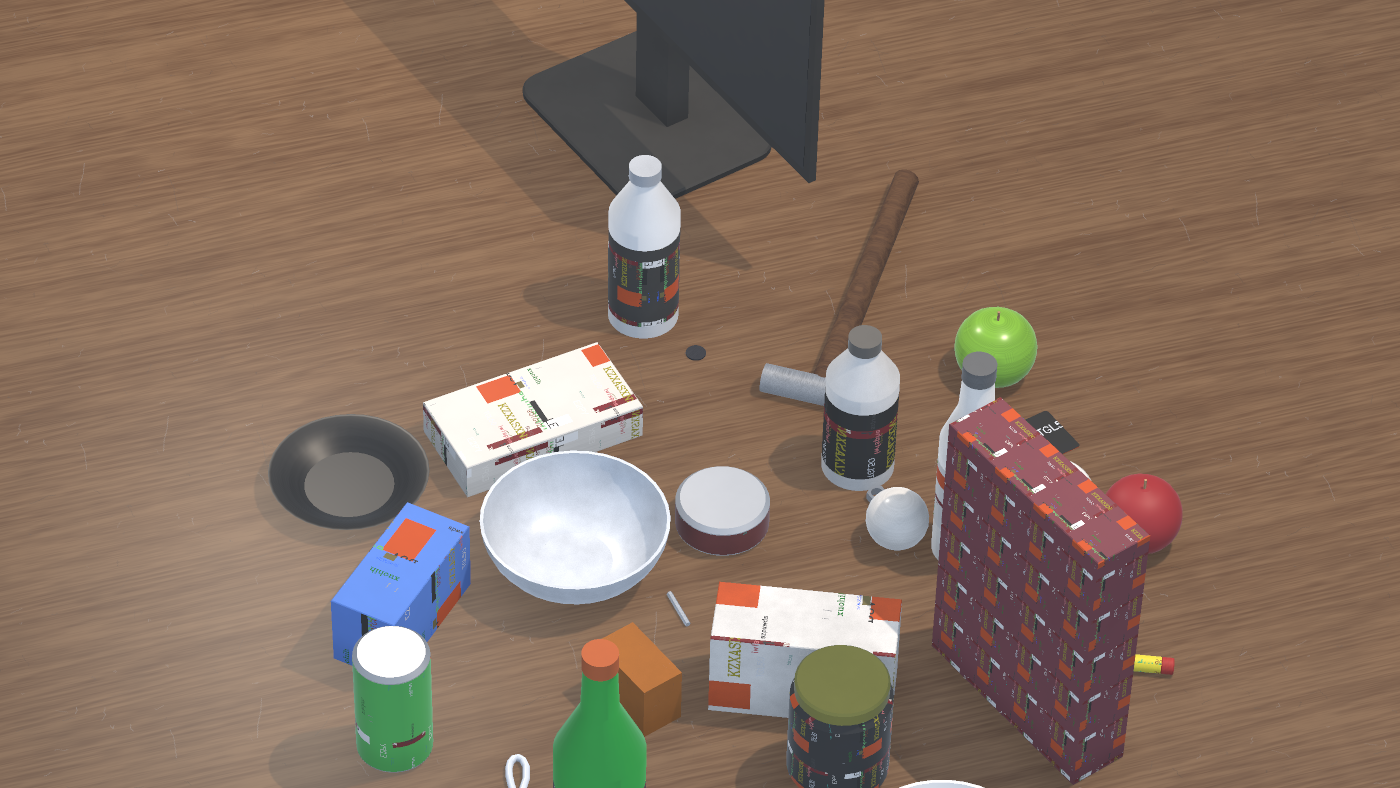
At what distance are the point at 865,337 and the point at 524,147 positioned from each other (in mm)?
553

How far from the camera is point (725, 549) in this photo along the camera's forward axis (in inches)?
169.85

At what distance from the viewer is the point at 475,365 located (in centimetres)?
449.0

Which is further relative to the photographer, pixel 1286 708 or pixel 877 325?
pixel 877 325

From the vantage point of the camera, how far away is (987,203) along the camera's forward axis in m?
4.659

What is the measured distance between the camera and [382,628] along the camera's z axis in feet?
13.425

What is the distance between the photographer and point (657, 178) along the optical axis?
14.458 ft

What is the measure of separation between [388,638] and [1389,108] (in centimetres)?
126.3

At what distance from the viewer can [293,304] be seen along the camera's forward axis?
454.2cm

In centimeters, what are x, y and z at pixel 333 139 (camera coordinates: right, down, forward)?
(-35.7, -24.8, 470.6)

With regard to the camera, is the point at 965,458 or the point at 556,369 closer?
the point at 965,458

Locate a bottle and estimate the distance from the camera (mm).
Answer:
[599, 730], 3874 mm

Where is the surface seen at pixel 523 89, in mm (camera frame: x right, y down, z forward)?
(-173, -299, 4750)

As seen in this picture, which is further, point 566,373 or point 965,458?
point 566,373

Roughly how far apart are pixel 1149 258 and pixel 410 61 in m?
0.765

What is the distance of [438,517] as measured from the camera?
424.8cm

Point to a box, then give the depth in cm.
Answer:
[784,636], 413.3 cm

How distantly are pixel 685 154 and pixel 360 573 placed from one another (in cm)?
68.3

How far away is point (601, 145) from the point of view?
469.2 cm
